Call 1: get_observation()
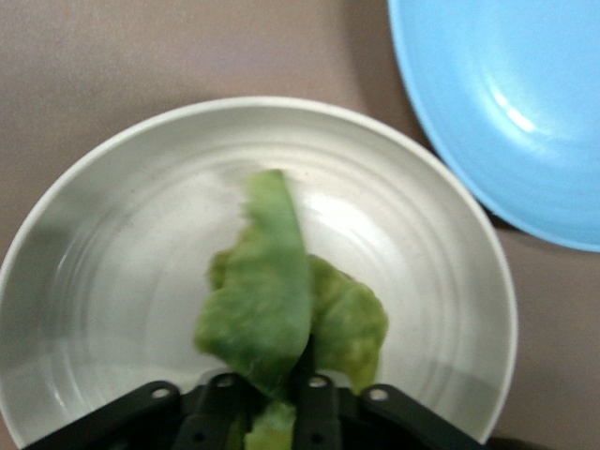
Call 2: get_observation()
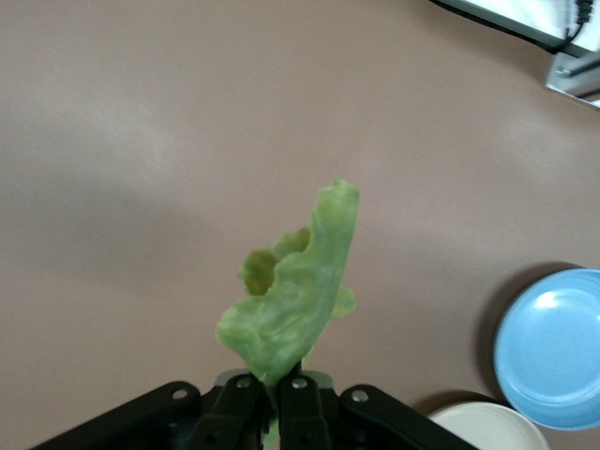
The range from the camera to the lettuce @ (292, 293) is 11.8 cm.
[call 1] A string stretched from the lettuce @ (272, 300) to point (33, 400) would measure 10.2 cm.
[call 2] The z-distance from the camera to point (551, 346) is 44.0 cm.
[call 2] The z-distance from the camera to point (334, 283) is 12.1 cm.
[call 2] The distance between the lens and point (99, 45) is 37.6 cm.
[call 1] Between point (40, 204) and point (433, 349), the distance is 16.0 cm.
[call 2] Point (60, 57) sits 37.4 cm from the camera.
